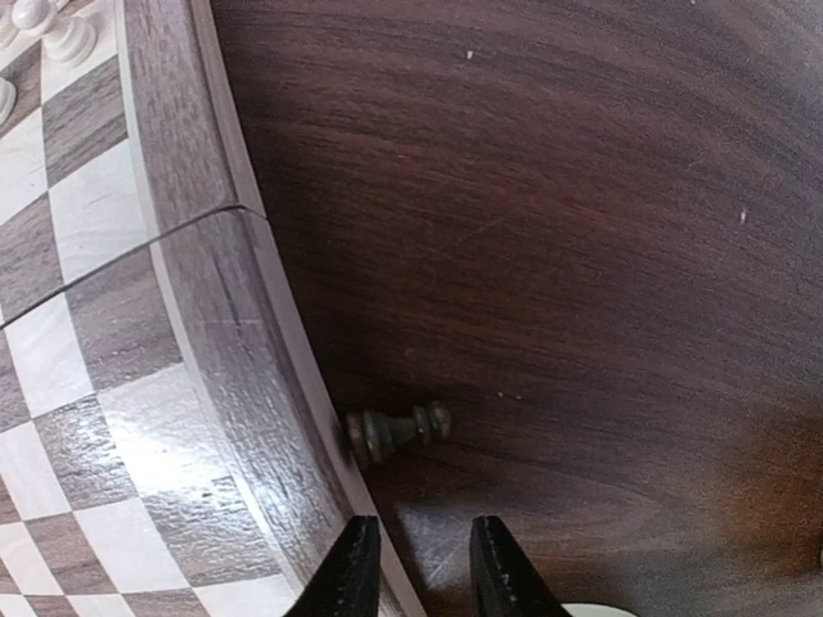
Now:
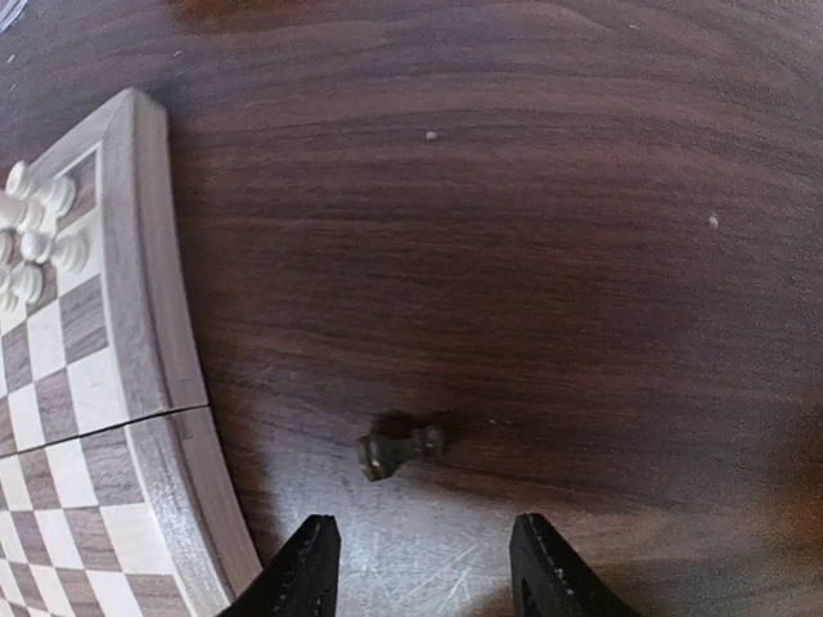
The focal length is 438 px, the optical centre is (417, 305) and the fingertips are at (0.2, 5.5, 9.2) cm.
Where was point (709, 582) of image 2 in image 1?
[679, 574]
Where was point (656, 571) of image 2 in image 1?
[637, 561]
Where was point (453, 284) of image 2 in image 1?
[476, 230]
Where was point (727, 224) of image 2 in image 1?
[754, 222]
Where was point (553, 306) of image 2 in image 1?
[582, 274]
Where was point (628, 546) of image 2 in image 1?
[616, 536]
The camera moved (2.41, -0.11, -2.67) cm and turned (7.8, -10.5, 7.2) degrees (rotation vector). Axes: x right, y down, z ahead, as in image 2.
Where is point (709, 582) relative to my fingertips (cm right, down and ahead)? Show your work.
In image 1: (679, 574)
Lens distortion: too large to triangulate
Depth ≈ 11.4 cm
Right of the camera ≈ 10.8 cm
Down from the camera ≈ 10.3 cm
From the fingertips = (right, down, depth) − fingertips = (10.8, 10.3, 11.4) − (0.2, 5.5, 9.2) = (10.6, 4.8, 2.2) cm
Between the fingers? no
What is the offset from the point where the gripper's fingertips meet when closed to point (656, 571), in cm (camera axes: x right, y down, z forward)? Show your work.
In image 1: (637, 561)
Lens distortion: large, but it mostly cancels out here
With the camera's turn undone = (637, 561) rotated by (-7.8, 10.5, -7.2) degrees = (824, 649)
Parallax in x = 824 − 656 = 168 px
Pixels from centre = 824 − 417 = 407 px
Depth = (focal length × move right − pixels from centre × move ahead) ÷ parallax = (438 × 2.41 − 407 × (-2.67)) ÷ 168 = (1055.58 − (-1086.69)) ÷ 168 = 2142.27 ÷ 168 = 12.8 cm
Right of the camera ≈ 9.1 cm
Down from the camera ≈ 10.2 cm
From the fingertips = (right, down, depth) − fingertips = (9.1, 10.2, 12.8) − (0.2, 5.5, 9.2) = (8.9, 4.7, 3.6) cm
Between the fingers? no
